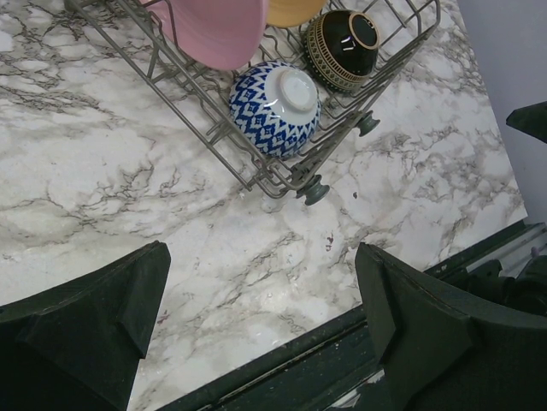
- 3D distance between the blue bowl at (273,107) and the surface at (262,130) (cm): 2.7
- 3D distance between the surface at (401,271) and the surface at (38,219) (cm): 30.6
- 3D distance between the surface at (207,193) and the surface at (62,235) (cm): 14.0
- 3D distance between the surface at (2,236) and the surface at (408,220) (cm): 49.4
- nearer to lens (the surface at (207,193) / the surface at (401,271)): surface at (401,271)
